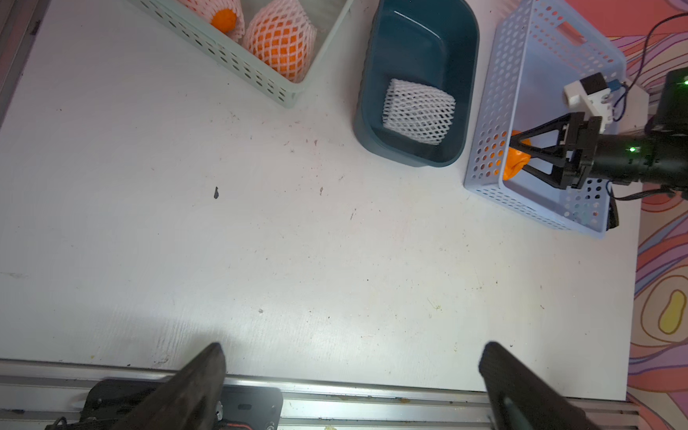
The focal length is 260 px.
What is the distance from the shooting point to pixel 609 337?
0.556 metres

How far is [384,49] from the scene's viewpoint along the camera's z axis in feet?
1.305

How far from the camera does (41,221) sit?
0.277m

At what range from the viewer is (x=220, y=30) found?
28.0 cm

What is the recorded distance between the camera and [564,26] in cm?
46.3

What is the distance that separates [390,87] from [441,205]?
190mm

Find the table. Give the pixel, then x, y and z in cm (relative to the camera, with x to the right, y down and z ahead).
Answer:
(260, 243), at (-10.6, 3.3, 34.1)

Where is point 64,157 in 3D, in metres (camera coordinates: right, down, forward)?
(-0.290, -0.056, 0.283)

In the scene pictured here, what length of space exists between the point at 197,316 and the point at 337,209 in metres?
0.208

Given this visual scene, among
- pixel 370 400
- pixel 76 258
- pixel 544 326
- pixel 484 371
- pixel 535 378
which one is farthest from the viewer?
pixel 544 326

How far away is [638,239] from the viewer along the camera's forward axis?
634 millimetres

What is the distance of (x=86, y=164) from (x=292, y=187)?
216 mm

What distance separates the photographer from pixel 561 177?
38.3cm

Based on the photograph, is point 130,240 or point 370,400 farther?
point 370,400

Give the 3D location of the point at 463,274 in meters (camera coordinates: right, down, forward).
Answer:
(0.201, 0.093, 0.438)

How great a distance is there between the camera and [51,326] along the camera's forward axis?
0.278 meters

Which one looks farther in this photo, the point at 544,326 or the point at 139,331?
the point at 544,326

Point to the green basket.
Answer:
(235,58)

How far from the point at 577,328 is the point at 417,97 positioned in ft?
1.795
